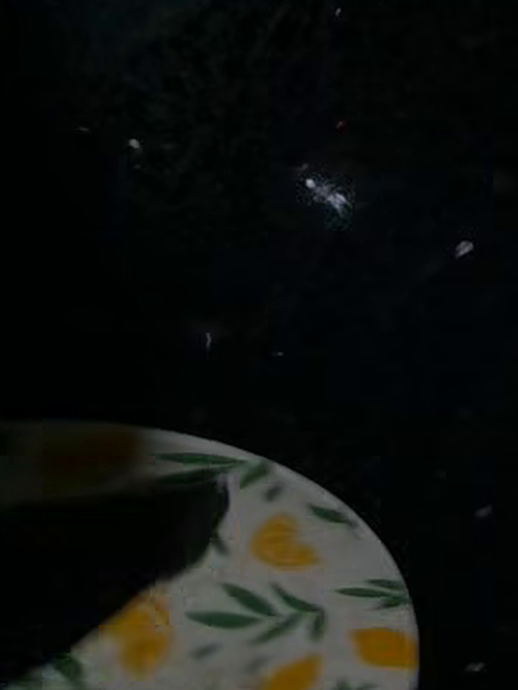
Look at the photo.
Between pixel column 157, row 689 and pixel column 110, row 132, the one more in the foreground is pixel column 110, row 132.
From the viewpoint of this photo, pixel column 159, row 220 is 11 centimetres away.
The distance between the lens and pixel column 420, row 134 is 13 centimetres.
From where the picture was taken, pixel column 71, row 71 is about 11 centimetres away.
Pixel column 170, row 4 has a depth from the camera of 11 centimetres.
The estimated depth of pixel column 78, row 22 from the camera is 11 centimetres.
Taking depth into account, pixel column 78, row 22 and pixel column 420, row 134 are 6 centimetres apart.
